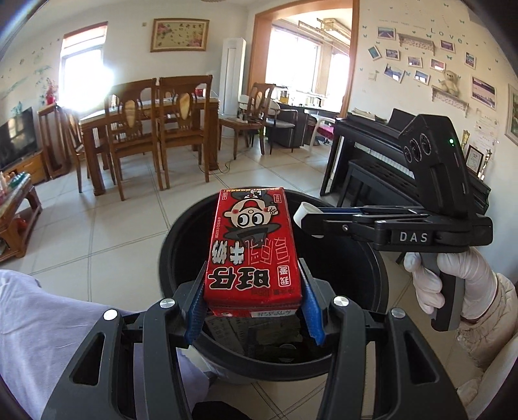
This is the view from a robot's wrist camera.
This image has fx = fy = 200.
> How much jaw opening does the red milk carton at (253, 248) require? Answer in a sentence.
That'd be about 0.047 meters.
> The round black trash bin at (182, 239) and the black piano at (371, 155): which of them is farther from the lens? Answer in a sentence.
The black piano is more distant.
